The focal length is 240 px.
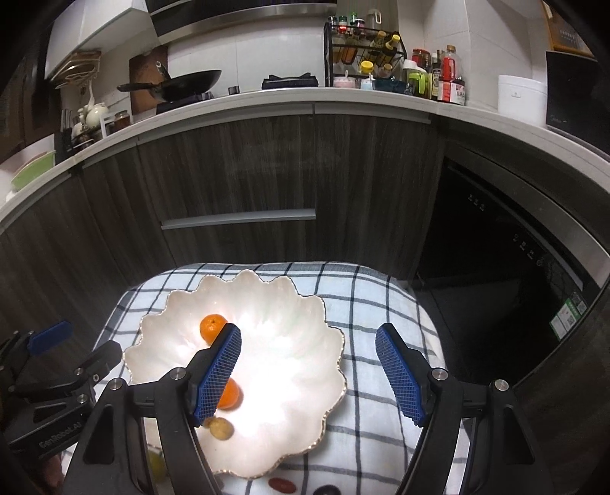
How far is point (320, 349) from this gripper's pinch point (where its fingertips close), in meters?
0.16

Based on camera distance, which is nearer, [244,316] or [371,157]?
[244,316]

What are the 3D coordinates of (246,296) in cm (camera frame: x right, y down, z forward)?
(-9.3, 5.0, 34.4)

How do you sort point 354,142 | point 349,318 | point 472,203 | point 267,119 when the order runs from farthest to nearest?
point 354,142 → point 267,119 → point 472,203 → point 349,318

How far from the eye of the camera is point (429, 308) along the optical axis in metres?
0.77

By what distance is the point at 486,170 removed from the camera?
15.61 inches

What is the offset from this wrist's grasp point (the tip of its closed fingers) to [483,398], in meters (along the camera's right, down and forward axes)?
(0.061, 0.012, -0.074)

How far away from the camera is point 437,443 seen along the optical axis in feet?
0.14

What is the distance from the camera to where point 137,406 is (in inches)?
2.04

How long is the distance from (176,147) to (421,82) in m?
0.88

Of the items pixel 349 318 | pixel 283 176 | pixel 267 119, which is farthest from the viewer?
pixel 283 176

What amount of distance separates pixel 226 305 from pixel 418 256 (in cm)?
77.8

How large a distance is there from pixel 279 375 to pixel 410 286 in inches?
31.09

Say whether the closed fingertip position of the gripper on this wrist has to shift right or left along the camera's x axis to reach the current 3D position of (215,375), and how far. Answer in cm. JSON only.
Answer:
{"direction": "left", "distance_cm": 3.6}

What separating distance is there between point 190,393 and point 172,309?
0.29 metres

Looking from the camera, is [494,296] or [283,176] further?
[283,176]

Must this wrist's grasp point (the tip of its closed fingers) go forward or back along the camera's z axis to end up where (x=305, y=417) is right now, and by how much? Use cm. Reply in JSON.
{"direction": "forward", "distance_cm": 8.6}

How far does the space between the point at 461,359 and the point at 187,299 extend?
2.345 ft

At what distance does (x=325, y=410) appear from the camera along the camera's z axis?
19.8 cm

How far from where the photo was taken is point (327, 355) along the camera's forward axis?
25.8 centimetres

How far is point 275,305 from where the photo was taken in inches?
13.14

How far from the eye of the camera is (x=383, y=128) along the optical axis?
574 millimetres

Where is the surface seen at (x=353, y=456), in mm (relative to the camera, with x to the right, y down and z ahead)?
(50, 215, 191)

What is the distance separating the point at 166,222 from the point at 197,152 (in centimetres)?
30.9

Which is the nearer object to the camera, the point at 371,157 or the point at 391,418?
the point at 391,418

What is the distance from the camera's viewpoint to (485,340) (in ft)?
1.46

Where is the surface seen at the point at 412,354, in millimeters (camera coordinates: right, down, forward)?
(43, 37, 84)
